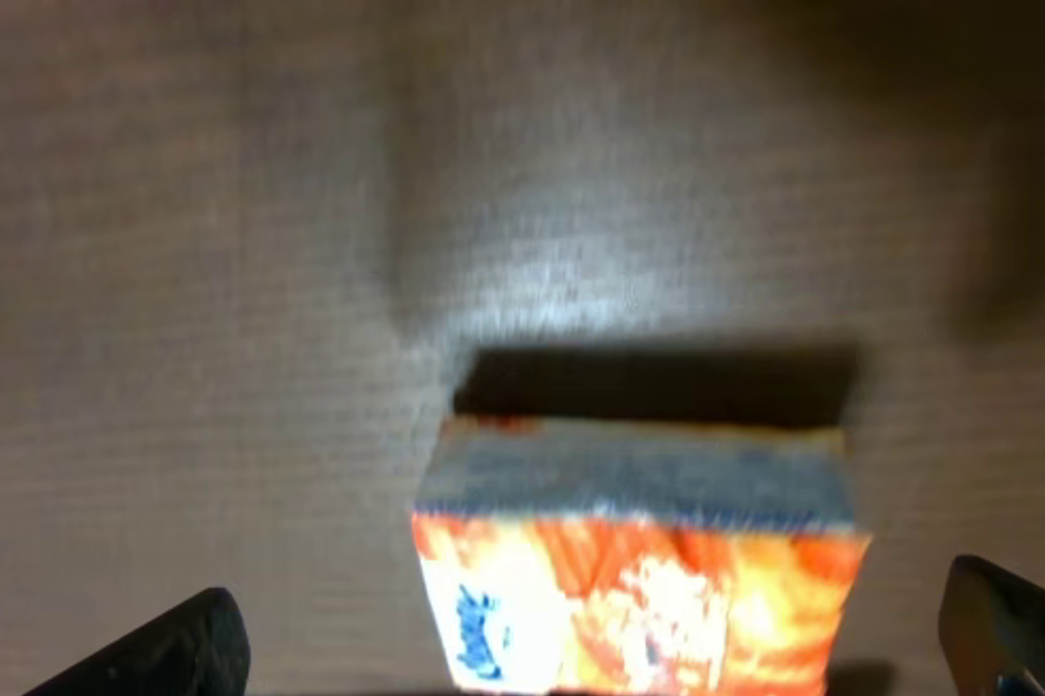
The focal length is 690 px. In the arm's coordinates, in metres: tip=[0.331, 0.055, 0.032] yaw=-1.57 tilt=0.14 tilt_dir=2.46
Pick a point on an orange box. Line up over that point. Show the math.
Orange box: pixel (634, 573)
Where the gripper would land: (584, 548)
Error right in the picture ≈ 0.008 m
Error up in the picture ≈ -0.004 m
Picture right, in the arm's axes = (cos(yaw), sin(yaw)) = (cos(-1.57), sin(-1.57)) = (0.001, -1.000)
Picture up, in the arm's axes = (-sin(yaw), cos(yaw)) = (1.000, 0.001)
Move = error right × picture right + error up × picture up = 0.008 × (0.001, -1.000) + (-0.004) × (1.000, 0.001) = (-0.004, -0.008) m
Target = tip + move = (0.331, 0.055) + (-0.004, -0.008) = (0.327, 0.047) m
Length of the move = √((-0.004)² + (-0.008)²) = 0.009 m
Lined up already (within 0.02 m)? 0.009 < 0.02, so yes
